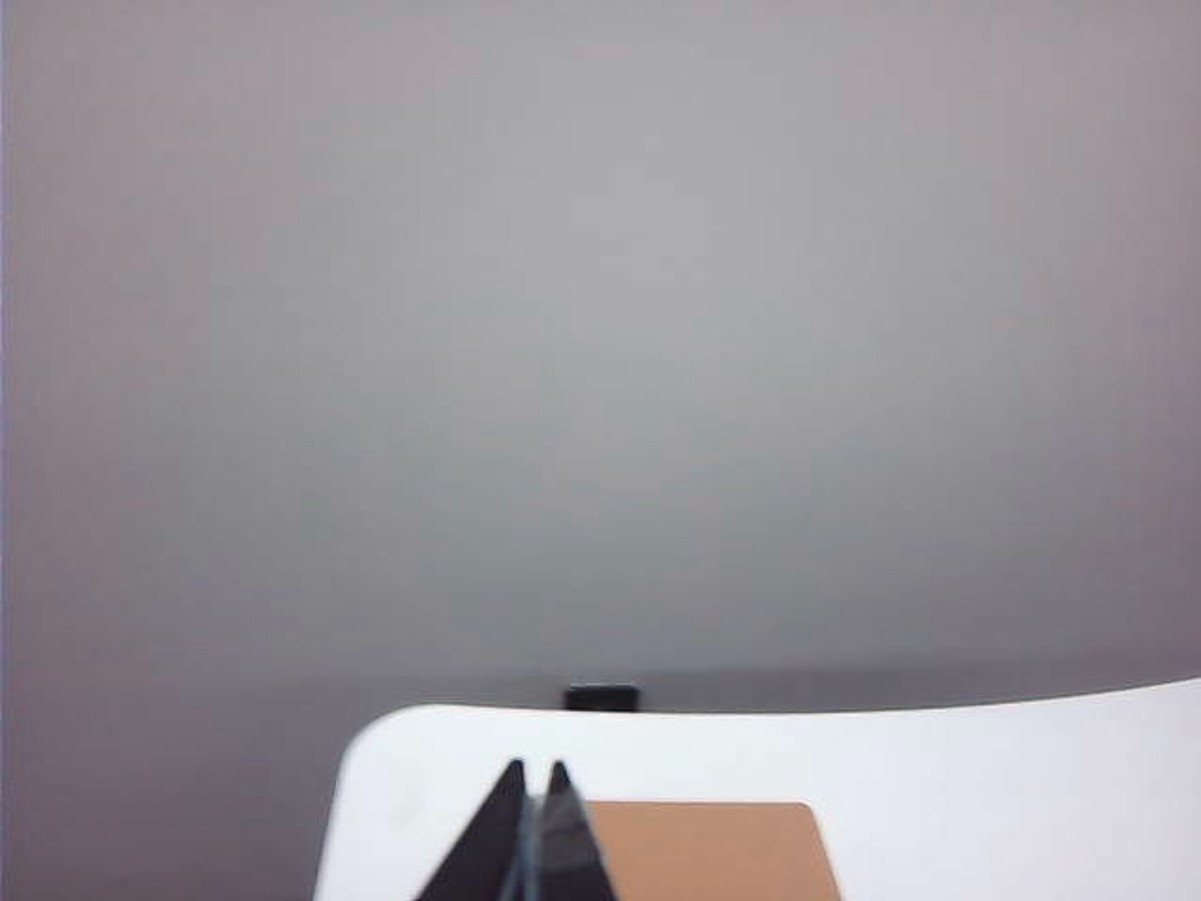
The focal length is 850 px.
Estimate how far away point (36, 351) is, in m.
0.725
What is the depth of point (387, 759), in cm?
50.2
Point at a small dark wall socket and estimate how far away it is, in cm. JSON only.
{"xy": [593, 695], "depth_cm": 97.5}
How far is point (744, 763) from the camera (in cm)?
52.2
